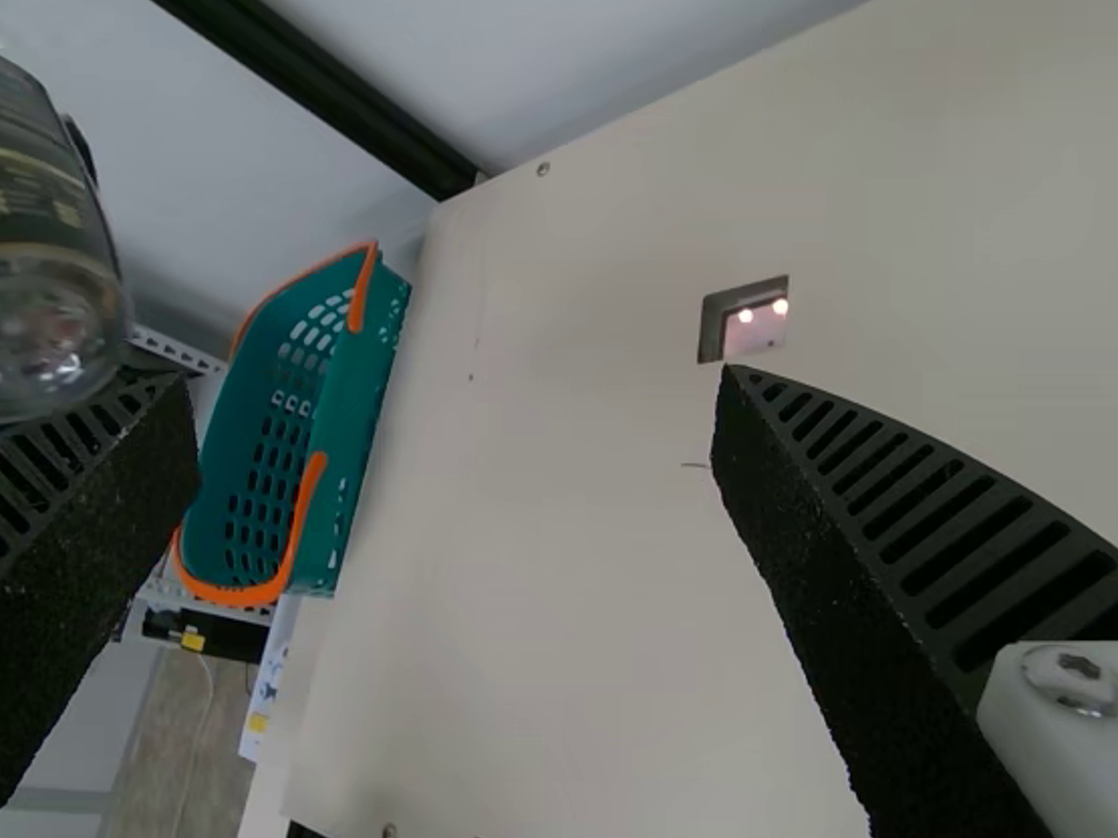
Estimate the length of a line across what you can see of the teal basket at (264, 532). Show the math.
True size ≈ 38.6 cm
Edge pixels: (242, 607), (343, 253)
Size in the image = √((343 − 242)² + (607 − 253)²) = 368 px
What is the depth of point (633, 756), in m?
0.45
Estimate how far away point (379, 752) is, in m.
0.60
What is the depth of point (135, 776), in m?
2.59
